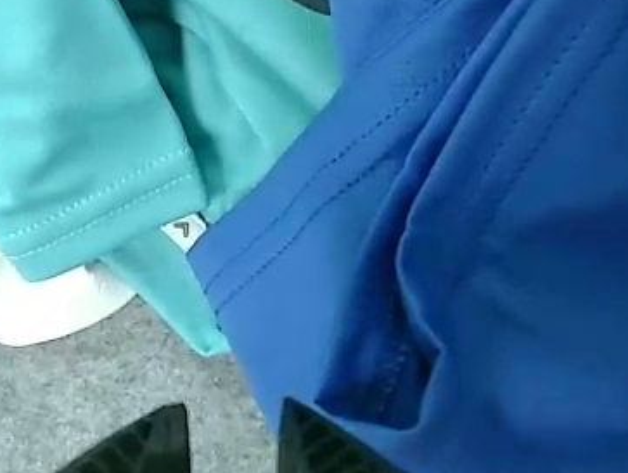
Q1. Along the viewing direction, how far away is point column 599, row 451?
(1) 3.4 in
(2) 6.9 in
(3) 4.8 in
A1. (2)

Q2. Along the viewing direction, how far away is the teal shirt near column 28, row 51?
(1) 12.1 in
(2) 7.0 in
A2. (2)

Q3. Along the viewing direction, how far away is point column 523, row 272?
(1) 6.6 in
(2) 4.4 in
A3. (1)

Q4. Along the viewing direction, how far away is point column 407, row 278?
(1) 6.3 in
(2) 11.3 in
(3) 3.5 in
(4) 20.2 in
A4. (1)

Q5. Along the viewing direction, how far away is point column 82, row 394?
(1) 9.4 in
(2) 13.7 in
(3) 20.2 in
A5. (1)

